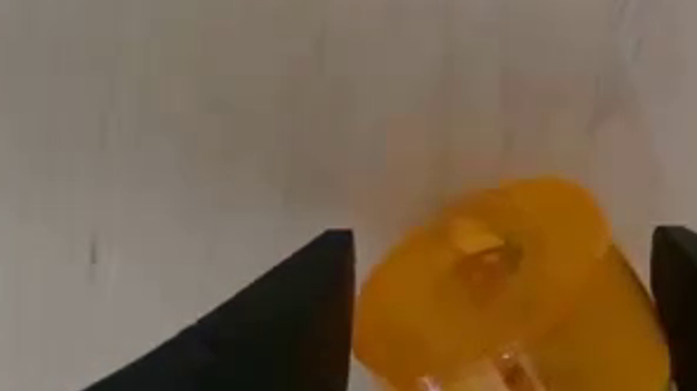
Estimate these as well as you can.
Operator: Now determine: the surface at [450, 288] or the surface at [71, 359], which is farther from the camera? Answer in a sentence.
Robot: The farther one is the surface at [71, 359].
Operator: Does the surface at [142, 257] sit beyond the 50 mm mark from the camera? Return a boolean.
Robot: true
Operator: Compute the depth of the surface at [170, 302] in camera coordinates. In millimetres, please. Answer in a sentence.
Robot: It's about 125 mm away.
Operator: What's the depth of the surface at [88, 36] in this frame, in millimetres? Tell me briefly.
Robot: Roughly 105 mm from the viewpoint.
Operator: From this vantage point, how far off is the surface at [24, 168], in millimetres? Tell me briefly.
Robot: Maybe 112 mm.
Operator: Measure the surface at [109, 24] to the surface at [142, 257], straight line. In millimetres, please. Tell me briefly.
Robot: Around 36 mm, point to point.
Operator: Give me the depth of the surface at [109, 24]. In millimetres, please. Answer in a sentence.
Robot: I'd say 104 mm.
